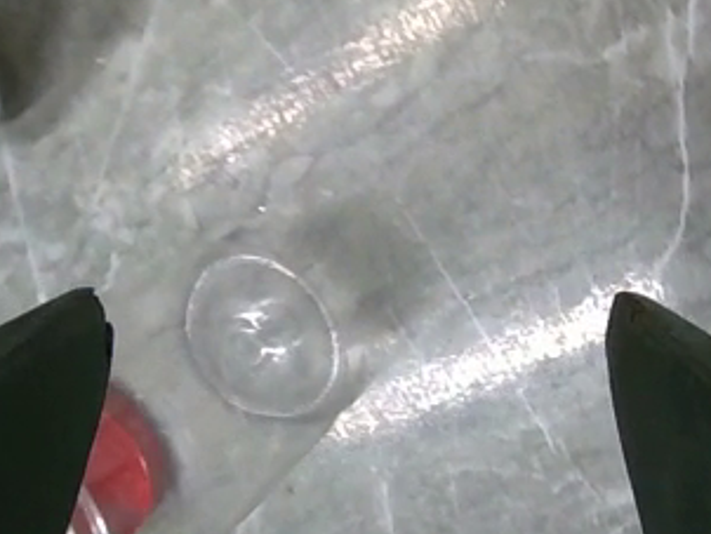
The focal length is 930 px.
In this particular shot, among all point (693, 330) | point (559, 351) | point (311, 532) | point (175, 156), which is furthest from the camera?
point (311, 532)

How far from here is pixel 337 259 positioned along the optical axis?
0.941 feet

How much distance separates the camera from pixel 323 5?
0.861ft

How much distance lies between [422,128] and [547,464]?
0.351 ft

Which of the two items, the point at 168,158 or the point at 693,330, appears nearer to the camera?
the point at 693,330

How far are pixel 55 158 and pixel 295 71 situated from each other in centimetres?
10.1

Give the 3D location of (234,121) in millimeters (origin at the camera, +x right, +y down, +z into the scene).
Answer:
(-38, -46, 287)

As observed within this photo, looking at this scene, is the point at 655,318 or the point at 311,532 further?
the point at 311,532

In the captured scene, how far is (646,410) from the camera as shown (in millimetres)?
128

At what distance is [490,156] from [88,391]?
0.480 ft

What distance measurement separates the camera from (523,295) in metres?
0.265

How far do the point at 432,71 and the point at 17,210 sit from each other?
168 mm

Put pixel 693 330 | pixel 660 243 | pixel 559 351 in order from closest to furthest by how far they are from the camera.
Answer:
pixel 693 330 → pixel 660 243 → pixel 559 351

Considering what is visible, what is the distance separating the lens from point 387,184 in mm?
272

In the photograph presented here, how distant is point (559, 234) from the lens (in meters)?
0.255

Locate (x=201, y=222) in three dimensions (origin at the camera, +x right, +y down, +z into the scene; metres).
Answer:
(-0.050, -0.015, 0.304)

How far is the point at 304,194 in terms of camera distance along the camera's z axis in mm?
285

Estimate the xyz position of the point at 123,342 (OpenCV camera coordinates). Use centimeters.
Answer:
(-8.2, 2.6, 33.4)

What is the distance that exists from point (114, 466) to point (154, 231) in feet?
0.322

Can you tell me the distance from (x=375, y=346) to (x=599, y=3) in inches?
4.87

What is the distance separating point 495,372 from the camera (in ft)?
0.907

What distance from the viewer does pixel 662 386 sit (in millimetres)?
120

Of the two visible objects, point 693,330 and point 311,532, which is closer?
point 693,330
